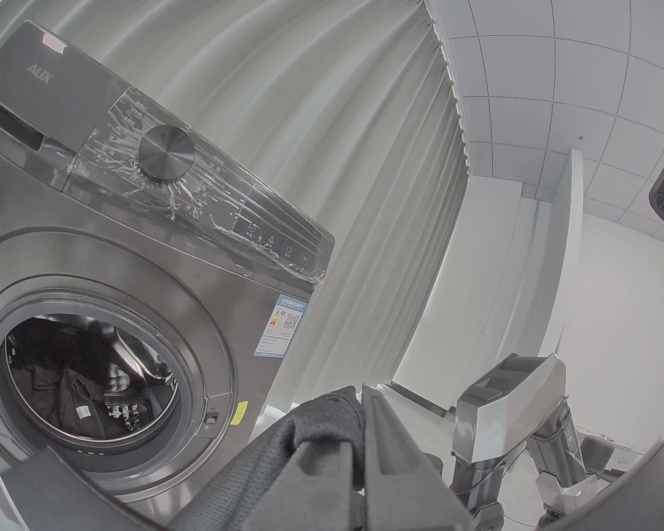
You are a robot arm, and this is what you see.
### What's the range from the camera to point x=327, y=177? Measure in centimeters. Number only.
87.4

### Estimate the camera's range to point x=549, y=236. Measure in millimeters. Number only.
1892

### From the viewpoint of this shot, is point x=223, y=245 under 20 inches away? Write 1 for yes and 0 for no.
1

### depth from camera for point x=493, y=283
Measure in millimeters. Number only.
2095

